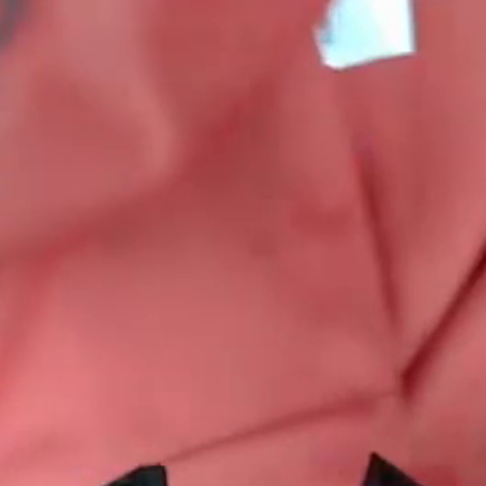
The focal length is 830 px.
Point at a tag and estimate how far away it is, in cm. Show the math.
Location: (368, 15)
Edges: (321, 22), (412, 3)
Size in the image = √((412 - 321)² + (22 - 3)²) = 93 px
Actual size ≈ 1.5 cm
Depth = focal length · actual size / size in the image = 830 · 1.5 / 93 = 13.4 cm
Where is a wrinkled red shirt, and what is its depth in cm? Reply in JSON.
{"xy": [182, 272], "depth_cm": 16.0}
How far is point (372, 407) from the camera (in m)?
0.17
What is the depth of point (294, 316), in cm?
16.3
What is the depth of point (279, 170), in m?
0.15
